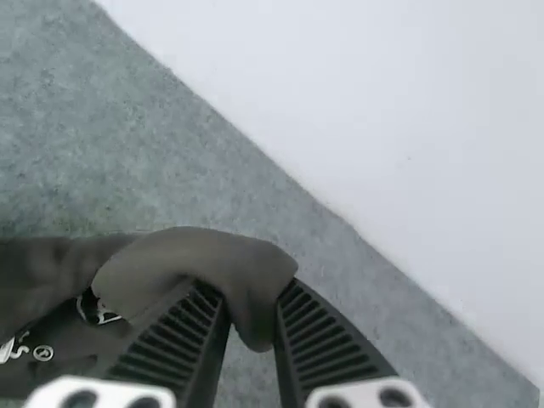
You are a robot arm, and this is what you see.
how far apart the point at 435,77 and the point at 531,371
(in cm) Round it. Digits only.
48
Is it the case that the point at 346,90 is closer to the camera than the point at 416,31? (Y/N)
N
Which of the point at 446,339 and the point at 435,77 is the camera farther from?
point at 446,339
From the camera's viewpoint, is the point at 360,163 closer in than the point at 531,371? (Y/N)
Y
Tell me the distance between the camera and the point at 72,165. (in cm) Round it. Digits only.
38
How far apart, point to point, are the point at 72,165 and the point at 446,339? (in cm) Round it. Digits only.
51
